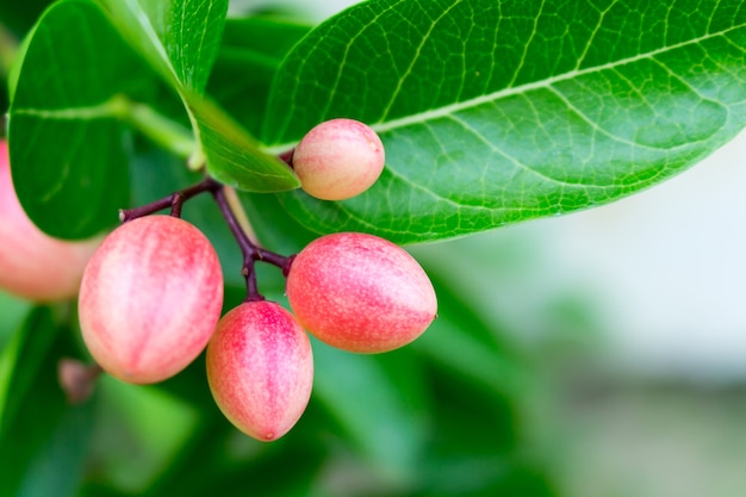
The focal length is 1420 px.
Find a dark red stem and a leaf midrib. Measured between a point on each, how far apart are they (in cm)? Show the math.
Dark red stem: pixel (249, 249), depth ≈ 18.1 cm
Leaf midrib: pixel (517, 88), depth ≈ 18.9 cm
Offset in the image plane ≈ 4.1 cm
Depth offset = 18.9 - 18.1 = 0.8 cm
Straight-line distance = sqrt(offset in the image plane^2 + depth offset^2) = sqrt(4.1^2 + 0.8^2) = 4.2 cm
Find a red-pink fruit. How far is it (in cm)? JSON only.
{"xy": [150, 298], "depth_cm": 15.9}
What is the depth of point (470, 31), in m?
0.186
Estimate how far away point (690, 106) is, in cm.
18.5
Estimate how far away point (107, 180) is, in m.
0.217
